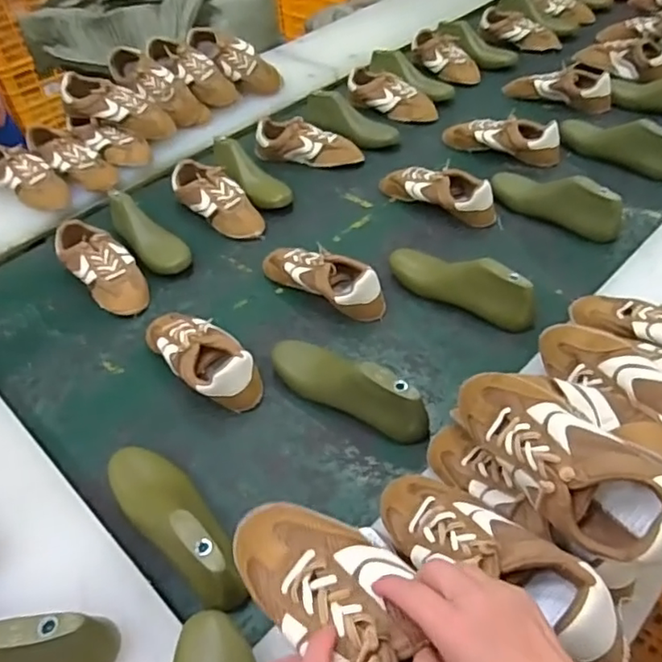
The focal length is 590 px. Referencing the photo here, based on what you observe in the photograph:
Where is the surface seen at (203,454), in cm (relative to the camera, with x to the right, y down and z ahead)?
(-16.2, 15.7, 75.4)

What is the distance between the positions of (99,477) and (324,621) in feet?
1.527

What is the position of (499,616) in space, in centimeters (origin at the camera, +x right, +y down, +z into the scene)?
(9.5, 16.0, 33.3)

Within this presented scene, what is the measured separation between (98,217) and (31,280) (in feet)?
0.637

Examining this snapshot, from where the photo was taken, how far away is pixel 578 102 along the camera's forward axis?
127.2cm

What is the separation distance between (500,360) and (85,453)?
57.0 centimetres

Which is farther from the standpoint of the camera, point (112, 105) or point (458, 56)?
point (458, 56)

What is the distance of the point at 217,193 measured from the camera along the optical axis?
108.6 centimetres

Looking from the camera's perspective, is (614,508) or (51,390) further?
(51,390)

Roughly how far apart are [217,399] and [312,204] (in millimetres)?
485

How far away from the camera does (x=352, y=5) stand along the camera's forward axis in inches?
72.96

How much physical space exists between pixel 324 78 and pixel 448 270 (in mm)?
824

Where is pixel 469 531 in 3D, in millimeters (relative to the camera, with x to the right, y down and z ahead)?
(116, 168, 500)

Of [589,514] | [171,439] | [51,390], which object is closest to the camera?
[589,514]

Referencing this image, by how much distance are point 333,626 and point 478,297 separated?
57.5 cm

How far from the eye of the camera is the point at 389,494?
0.578m

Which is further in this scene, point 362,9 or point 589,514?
point 362,9

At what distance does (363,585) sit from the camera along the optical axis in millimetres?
395

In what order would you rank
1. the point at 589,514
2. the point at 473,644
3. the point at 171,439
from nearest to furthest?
the point at 473,644 → the point at 589,514 → the point at 171,439

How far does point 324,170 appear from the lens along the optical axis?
1227 millimetres

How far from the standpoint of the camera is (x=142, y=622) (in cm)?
58.4

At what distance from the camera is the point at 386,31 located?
1.592 metres

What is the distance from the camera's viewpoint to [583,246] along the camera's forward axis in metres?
0.968
